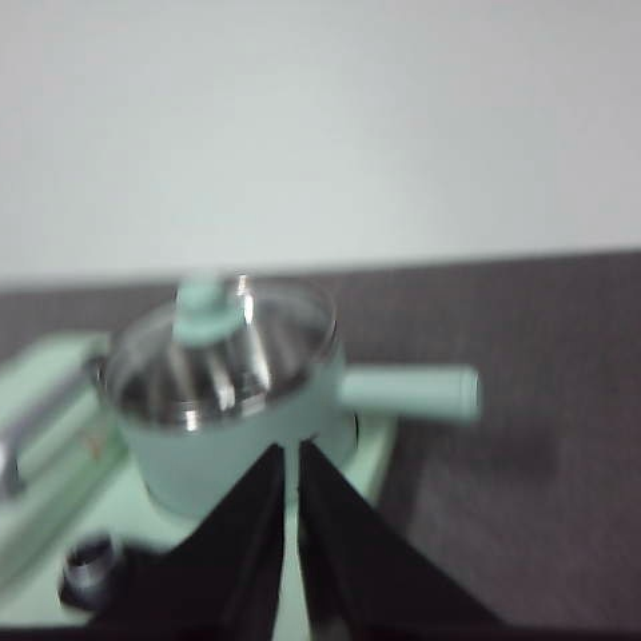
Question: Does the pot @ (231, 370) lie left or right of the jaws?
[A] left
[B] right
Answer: A

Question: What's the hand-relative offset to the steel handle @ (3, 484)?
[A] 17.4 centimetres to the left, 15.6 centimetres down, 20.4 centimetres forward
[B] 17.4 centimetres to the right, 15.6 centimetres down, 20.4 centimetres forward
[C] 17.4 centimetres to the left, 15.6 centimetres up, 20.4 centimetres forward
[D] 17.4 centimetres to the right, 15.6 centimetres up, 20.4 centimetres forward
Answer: A

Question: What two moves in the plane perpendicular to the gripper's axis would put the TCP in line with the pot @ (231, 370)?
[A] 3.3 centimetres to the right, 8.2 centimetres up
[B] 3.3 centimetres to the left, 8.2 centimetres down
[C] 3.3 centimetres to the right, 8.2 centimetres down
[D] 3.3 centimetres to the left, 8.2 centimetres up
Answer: B

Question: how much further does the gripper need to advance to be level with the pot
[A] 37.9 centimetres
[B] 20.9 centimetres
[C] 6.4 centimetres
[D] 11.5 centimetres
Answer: B

